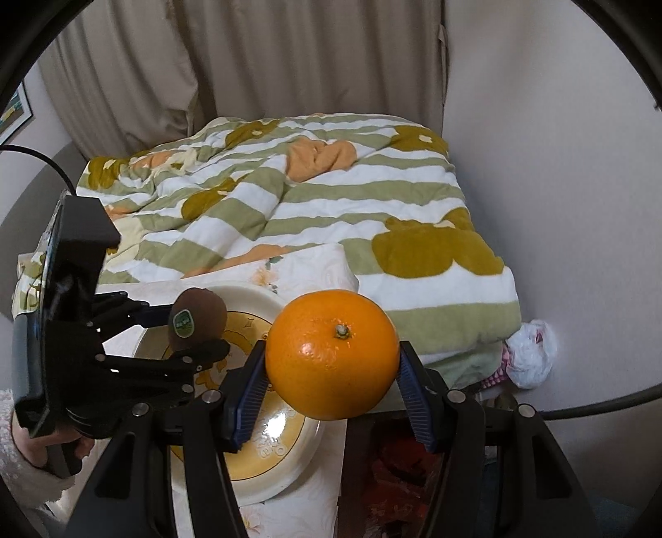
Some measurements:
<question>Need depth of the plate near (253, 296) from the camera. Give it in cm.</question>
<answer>From the viewpoint of this photo, the plate near (253, 296) is 22 cm away.</answer>
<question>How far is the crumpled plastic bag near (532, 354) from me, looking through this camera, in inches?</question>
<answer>The crumpled plastic bag near (532, 354) sits 17 in from the camera.</answer>
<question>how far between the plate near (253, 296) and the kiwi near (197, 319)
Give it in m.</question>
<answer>The vector from the plate near (253, 296) to the kiwi near (197, 319) has a length of 0.06 m.</answer>
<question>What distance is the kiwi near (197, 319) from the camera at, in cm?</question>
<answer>The estimated depth of the kiwi near (197, 319) from the camera is 18 cm.</answer>
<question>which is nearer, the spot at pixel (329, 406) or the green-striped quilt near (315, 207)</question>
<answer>Between the spot at pixel (329, 406) and the green-striped quilt near (315, 207), the one closer to the camera is the spot at pixel (329, 406).</answer>
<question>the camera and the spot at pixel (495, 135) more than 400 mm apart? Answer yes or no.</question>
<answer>yes</answer>
